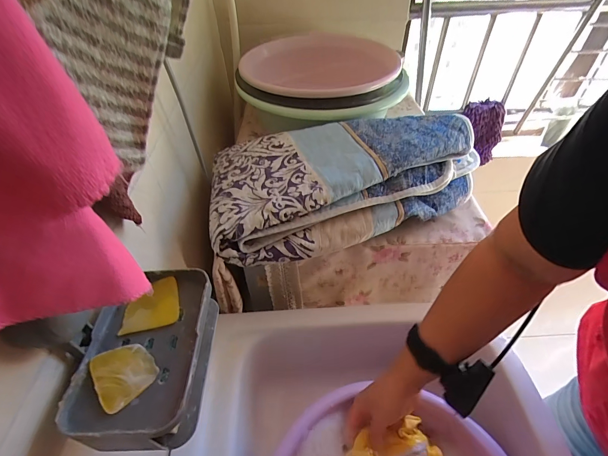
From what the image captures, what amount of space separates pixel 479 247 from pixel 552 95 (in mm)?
970

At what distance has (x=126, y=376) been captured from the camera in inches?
9.54

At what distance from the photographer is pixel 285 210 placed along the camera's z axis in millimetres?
448

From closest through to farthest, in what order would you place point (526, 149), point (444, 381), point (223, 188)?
point (444, 381) → point (223, 188) → point (526, 149)

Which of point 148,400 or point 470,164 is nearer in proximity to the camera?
point 148,400

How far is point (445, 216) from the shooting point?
0.556 meters

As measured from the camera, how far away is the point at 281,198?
460mm

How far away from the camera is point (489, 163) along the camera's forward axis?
1.089m

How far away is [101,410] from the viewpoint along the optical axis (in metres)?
0.227

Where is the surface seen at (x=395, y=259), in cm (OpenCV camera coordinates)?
(15.4, 5.4, 54.4)

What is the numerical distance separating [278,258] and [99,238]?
29.5 cm

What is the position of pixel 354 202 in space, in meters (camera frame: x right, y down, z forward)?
(0.076, -0.039, 0.483)

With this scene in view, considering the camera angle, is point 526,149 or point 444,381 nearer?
point 444,381

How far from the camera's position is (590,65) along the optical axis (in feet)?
3.143

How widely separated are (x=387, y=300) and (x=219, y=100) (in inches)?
26.33

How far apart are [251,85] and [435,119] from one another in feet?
1.186

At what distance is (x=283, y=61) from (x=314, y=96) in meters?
0.328

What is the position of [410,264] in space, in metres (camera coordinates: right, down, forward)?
(0.184, 0.063, 0.553)

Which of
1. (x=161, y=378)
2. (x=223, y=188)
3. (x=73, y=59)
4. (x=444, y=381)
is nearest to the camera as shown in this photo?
(x=73, y=59)

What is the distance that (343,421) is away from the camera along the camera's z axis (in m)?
0.476

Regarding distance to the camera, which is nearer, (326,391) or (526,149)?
(326,391)

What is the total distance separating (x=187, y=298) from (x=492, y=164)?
1129mm

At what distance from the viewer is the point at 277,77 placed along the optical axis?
90.2 cm
